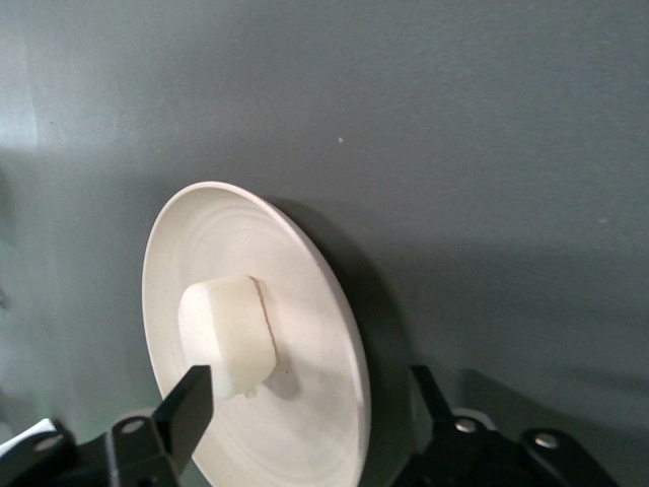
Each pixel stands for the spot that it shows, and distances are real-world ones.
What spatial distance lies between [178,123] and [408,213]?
0.183m

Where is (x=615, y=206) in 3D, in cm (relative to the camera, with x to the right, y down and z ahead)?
(8.7, -1.2, 11.8)

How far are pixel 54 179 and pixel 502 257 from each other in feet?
1.641

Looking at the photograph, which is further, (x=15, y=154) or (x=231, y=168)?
(x=15, y=154)

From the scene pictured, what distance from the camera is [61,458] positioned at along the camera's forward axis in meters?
0.099

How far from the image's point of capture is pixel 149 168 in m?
0.301

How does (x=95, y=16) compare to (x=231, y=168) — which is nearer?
(x=231, y=168)

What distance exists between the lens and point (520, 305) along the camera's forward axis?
0.457 feet

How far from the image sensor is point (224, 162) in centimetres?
24.0

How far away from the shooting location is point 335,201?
7.39 inches

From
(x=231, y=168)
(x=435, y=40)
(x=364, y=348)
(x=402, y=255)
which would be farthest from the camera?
(x=231, y=168)

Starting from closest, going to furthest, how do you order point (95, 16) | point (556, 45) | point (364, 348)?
point (556, 45)
point (364, 348)
point (95, 16)

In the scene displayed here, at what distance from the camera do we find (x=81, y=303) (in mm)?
456

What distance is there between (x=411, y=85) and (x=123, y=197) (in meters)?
0.282

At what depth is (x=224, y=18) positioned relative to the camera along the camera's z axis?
0.220 metres

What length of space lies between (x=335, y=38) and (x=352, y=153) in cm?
5.2

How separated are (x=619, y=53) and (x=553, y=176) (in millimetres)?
37

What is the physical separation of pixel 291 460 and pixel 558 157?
7.93 inches

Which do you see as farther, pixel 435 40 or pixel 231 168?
pixel 231 168

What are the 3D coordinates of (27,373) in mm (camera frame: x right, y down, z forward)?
(-553, 238, 719)

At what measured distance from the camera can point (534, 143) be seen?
129mm

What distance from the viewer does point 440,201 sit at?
0.503 ft

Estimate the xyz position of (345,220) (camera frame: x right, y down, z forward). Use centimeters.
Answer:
(0.9, -1.1, 18.5)
